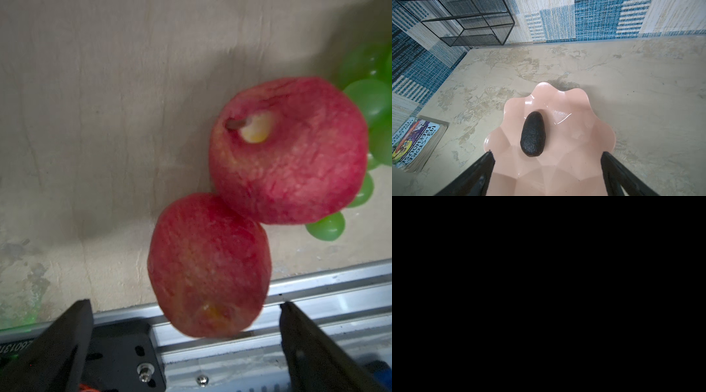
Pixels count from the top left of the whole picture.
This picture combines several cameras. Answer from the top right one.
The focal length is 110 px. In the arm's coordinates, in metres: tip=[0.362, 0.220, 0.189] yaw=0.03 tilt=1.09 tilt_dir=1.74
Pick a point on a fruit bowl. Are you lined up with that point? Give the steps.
Fruit bowl: pixel (578, 132)
Where the gripper would land if it went straight down: (566, 170)
Gap right in the picture ≈ 0.035 m
Gap up in the picture ≈ 0.064 m
Picture right, in the arm's axes = (cos(yaw), sin(yaw)) = (cos(0.03), sin(0.03)) = (1.000, 0.030)
Picture up, in the arm's axes = (-sin(yaw), cos(yaw)) = (-0.030, 1.000)
Move = gap right * picture right + gap up * picture up = 0.035 * (1.000, 0.030) + 0.064 * (-0.030, 1.000) = (0.033, 0.065) m
New position = tip + move = (0.362, 0.220) + (0.033, 0.065) = (0.395, 0.285) m
Length of the move = sqrt(0.033^2 + 0.065^2) = 0.073 m
Lined up (within 0.02 m)? 0.073 >= 0.02, so no
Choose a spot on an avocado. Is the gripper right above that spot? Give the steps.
Avocado: pixel (533, 134)
Where the gripper would land if it went straight down: (566, 170)
Gap right in the picture ≈ -0.058 m
Gap up in the picture ≈ 0.060 m
Picture right, in the arm's axes = (cos(yaw), sin(yaw)) = (cos(0.03), sin(0.03)) = (1.000, 0.030)
Picture up, in the arm's axes = (-sin(yaw), cos(yaw)) = (-0.030, 1.000)
Move = gap right * picture right + gap up * picture up = -0.058 * (1.000, 0.030) + 0.060 * (-0.030, 1.000) = (-0.060, 0.058) m
New position = tip + move = (0.362, 0.220) + (-0.060, 0.058) = (0.302, 0.278) m
Length of the move = sqrt((-0.060)^2 + 0.058^2) = 0.083 m
Lined up (within 0.02 m)? 0.083 >= 0.02, so no
